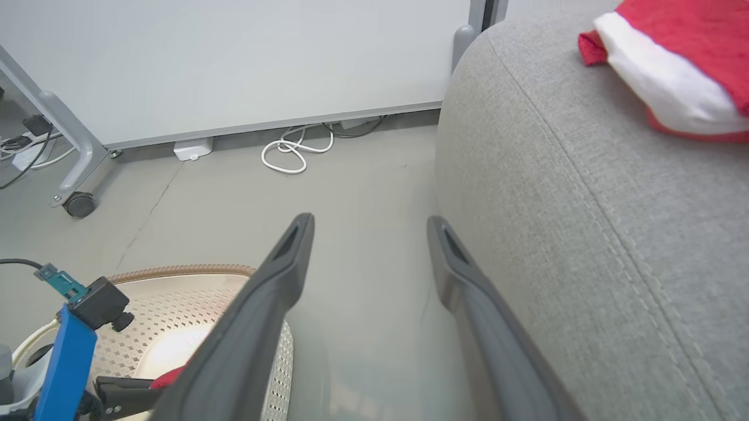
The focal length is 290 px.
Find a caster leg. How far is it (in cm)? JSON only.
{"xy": [76, 202], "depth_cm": 65.3}
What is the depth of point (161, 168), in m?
0.77
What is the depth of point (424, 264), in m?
0.50
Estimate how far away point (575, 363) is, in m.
0.13
